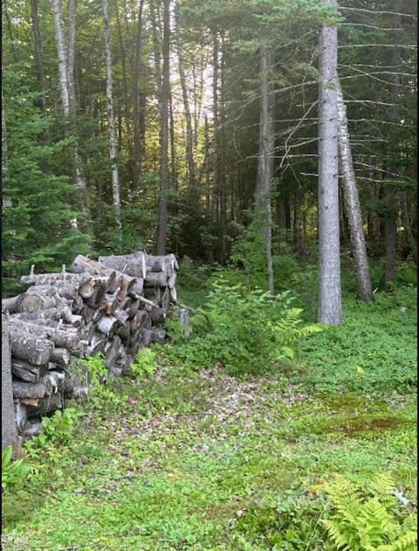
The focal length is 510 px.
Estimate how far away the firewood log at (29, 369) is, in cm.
542.2
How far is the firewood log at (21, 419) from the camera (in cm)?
539.5
